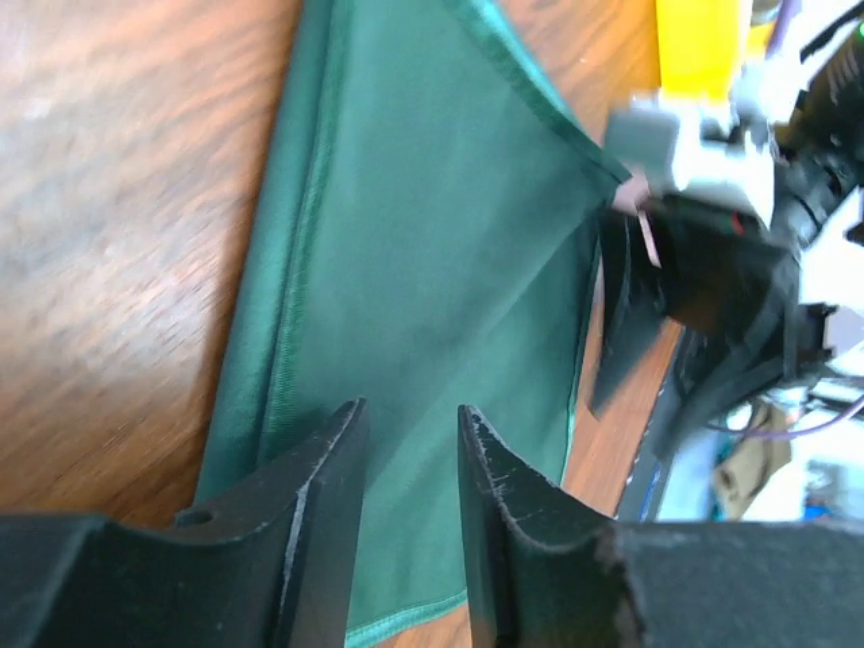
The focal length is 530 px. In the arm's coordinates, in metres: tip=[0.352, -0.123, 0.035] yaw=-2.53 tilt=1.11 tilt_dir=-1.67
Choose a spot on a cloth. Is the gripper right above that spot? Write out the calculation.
Cloth: pixel (419, 276)
Spot straight below the gripper: (339, 400)
Offset right in the image ≈ 0.041 m
Offset up in the image ≈ 0.039 m
Image right, in the arm's axes = (cos(yaw), sin(yaw)) = (cos(-2.53), sin(-2.53)) = (-0.819, -0.574)
Image up, in the arm's axes = (-sin(yaw), cos(yaw)) = (0.574, -0.819)
Move = offset right × image right + offset up × image up = 0.041 × (-0.819, -0.574) + 0.039 × (0.574, -0.819) = (-0.011, -0.055) m
Target = tip + move = (0.352, -0.123) + (-0.011, -0.055) = (0.341, -0.178) m
Length of the move = √((-0.011)² + (-0.055)²) = 0.056 m
Lined up (within 0.02 m)? 0.056 ≥ 0.02, so no
